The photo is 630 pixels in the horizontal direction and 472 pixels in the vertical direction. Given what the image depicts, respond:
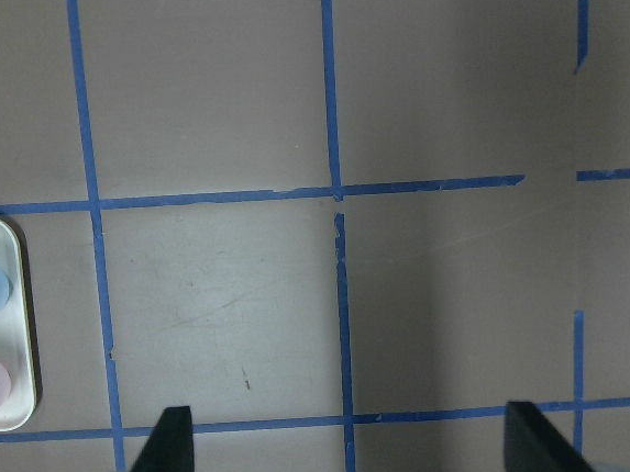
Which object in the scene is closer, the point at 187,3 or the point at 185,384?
the point at 187,3

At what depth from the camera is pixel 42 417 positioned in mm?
528

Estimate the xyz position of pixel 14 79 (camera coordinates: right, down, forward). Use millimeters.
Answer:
(-289, -151, 483)

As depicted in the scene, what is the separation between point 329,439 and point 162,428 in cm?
44.5

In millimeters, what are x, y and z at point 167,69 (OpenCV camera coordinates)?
(-142, -160, 487)

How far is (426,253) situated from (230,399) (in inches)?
9.94

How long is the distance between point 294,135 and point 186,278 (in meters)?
0.18

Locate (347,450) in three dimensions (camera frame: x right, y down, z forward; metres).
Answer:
(0.035, 0.227, 0.542)

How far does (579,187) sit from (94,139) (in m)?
0.48

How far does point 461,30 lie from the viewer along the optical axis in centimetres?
49.0

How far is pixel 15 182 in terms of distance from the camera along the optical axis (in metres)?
0.50

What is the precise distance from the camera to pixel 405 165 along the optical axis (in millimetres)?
505

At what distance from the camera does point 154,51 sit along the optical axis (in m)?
0.48

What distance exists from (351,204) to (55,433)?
0.39m

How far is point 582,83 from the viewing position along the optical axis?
1.639 feet

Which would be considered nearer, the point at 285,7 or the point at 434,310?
the point at 285,7

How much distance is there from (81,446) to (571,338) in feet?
1.72

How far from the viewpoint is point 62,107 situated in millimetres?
488

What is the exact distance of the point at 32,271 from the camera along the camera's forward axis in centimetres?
50.8

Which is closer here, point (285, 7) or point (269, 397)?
point (285, 7)

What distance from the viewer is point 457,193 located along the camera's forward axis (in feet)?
1.67
